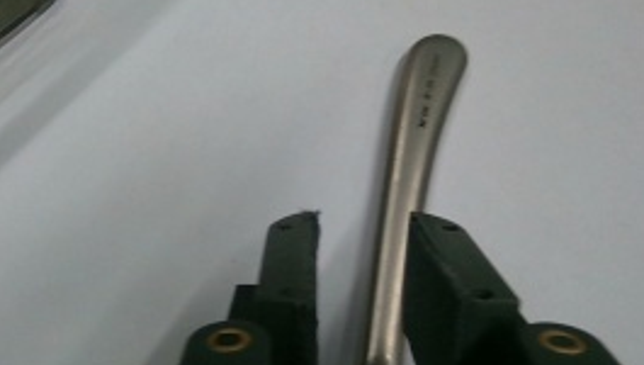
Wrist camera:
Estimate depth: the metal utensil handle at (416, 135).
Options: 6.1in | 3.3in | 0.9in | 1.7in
6.1in
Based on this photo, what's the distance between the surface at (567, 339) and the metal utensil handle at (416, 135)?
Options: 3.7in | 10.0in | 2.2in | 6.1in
3.7in
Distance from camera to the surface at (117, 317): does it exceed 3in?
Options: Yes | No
Yes
